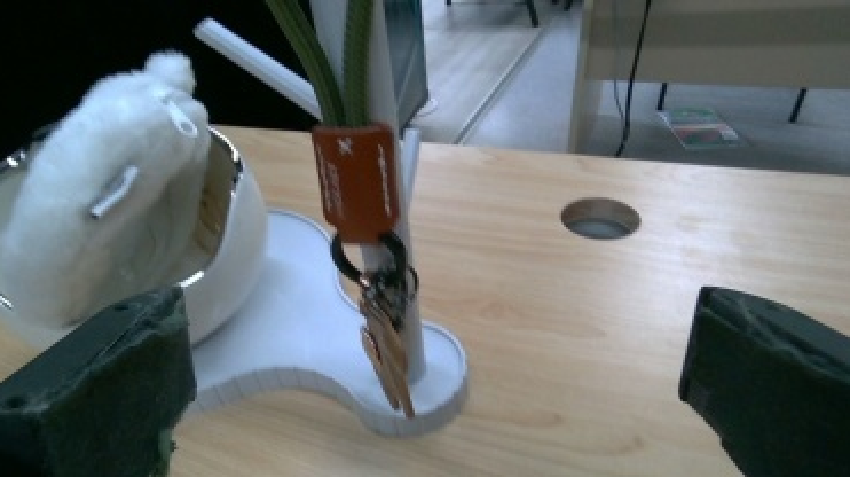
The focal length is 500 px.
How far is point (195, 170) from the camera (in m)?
0.243
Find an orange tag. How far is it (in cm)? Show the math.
Pixel: (353, 150)
Edge pixels: (351, 128), (362, 242)
Size in the image = √((362 - 351)² + (242 - 128)²) = 115 px
Actual size ≈ 3.1 cm
Distance = focal length × actual size / size in the image = 500 × 3.1 / 115 = 13.5 cm
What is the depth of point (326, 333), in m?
0.262
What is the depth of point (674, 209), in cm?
32.7
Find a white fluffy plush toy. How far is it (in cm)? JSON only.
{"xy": [97, 232], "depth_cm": 17.7}
